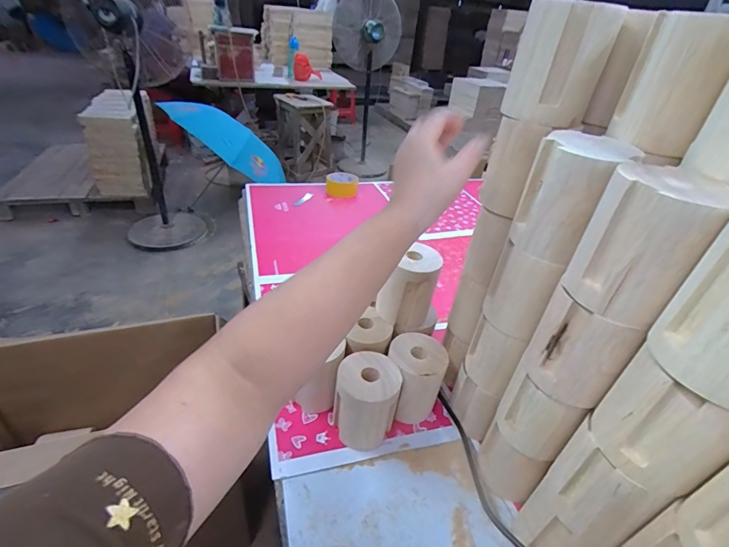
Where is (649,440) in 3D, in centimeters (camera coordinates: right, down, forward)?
(20.7, 12.1, 27.6)

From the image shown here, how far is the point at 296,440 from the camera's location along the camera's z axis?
1.612ft

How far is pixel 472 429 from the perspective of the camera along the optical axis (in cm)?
51.3

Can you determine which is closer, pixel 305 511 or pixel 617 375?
pixel 617 375

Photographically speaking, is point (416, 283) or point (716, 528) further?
point (416, 283)

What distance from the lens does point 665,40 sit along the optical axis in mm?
302

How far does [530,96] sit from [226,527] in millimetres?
1170

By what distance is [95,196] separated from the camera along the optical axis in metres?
2.415

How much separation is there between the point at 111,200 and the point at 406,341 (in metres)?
2.636

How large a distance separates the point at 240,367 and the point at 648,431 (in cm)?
29.6

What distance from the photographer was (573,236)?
13.10 inches

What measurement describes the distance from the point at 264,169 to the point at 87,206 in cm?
110.4

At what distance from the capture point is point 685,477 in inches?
10.56

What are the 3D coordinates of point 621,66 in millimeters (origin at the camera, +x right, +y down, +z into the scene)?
(251, -202, 372)

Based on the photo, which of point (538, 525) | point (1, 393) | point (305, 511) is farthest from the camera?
point (1, 393)

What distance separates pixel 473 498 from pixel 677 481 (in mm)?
244

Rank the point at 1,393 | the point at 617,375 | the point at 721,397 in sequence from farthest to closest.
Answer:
the point at 1,393
the point at 617,375
the point at 721,397

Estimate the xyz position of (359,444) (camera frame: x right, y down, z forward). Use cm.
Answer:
(-0.6, 22.0, 48.8)

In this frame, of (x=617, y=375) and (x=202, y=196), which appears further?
(x=202, y=196)

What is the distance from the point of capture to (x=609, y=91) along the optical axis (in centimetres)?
38.6

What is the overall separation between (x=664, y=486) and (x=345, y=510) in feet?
1.014

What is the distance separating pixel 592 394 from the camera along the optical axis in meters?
0.328

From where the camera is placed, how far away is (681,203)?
23.6cm
